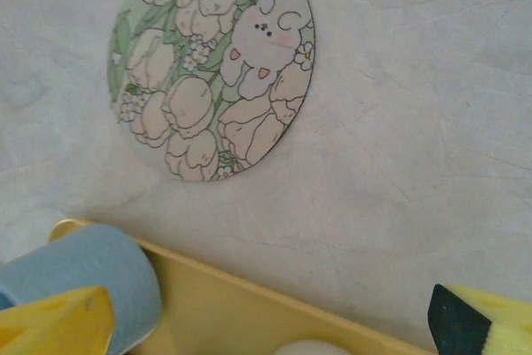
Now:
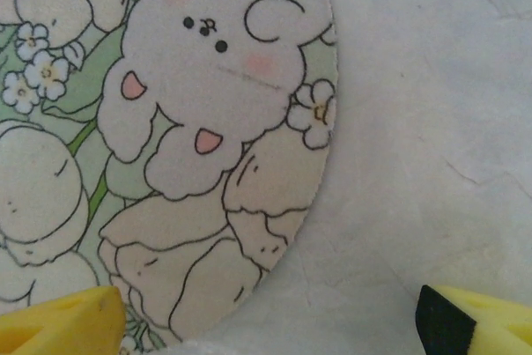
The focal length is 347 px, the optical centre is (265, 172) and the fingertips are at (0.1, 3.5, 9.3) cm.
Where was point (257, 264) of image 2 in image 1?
[282, 123]
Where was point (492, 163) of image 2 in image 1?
[378, 68]
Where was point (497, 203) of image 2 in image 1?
[381, 85]
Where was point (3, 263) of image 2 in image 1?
[177, 139]
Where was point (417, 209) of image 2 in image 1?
[349, 92]
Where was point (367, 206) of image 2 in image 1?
[328, 93]
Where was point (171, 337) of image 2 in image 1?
[246, 164]
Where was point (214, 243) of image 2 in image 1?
[265, 116]
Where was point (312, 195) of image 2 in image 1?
[305, 90]
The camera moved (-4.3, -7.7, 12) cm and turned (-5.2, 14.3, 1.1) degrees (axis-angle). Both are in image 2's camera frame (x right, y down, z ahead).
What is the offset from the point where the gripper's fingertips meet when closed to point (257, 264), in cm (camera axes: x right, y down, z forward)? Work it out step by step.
Same point in image 1: (282, 123)
Lens distortion: small
Corrected for the turn = (282, 123) rotated by (5.2, -14.3, -1.1) degrees = (193, 89)
Parallax in y = 89 - 264 = -175 px
Pixels from centre = 89 - 172 = -83 px
Depth = (focal length · move down - pixels from centre · move ahead) / parallax = (347 · (-7.7) - (-83) · 12) / (-175) = (-2671.9 - (-996)) / (-175) = -1675.9 / (-175) = 9.6 cm
Right of the camera = (x - centre x) · depth / focal length = (257 - 265) · 9.6 / 347 = -0.2 cm
Down from the camera = (y - centre y) · depth / focal length = (264 - 172) · 9.6 / 347 = 2.5 cm
From the fingertips = (right, down, depth) - fingertips = (-0.2, 2.5, 9.6) - (0.1, 3.5, 9.3) = (-0.3, -1.0, 0.3) cm
Between the fingers? maybe
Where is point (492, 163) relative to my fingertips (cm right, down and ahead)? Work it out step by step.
Same point in image 1: (378, 68)
Lens distortion: small
Corrected for the turn = (378, 68) rotated by (5.2, -14.3, -1.1) degrees = (287, 37)
Parallax in x = 287 - 492 = -205 px
Pixels from centre = 287 - 265 = 22 px
Depth = (focal length · move right - pixels from centre · move ahead) / parallax = (347 · (-4.3) - 22 · 12) / (-205) = (-1492.1 - 264) / (-205) = -1756.1 / (-205) = 8.6 cm
Right of the camera = (x - centre x) · depth / focal length = (492 - 265) · 8.6 / 347 = 5.6 cm
Down from the camera = (y - centre y) · depth / focal length = (163 - 172) · 8.6 / 347 = -0.2 cm
From the fingertips = (right, down, depth) - fingertips = (5.6, -0.2, 8.6) - (0.1, 3.5, 9.3) = (5.5, -3.7, -0.7) cm
Between the fingers? no
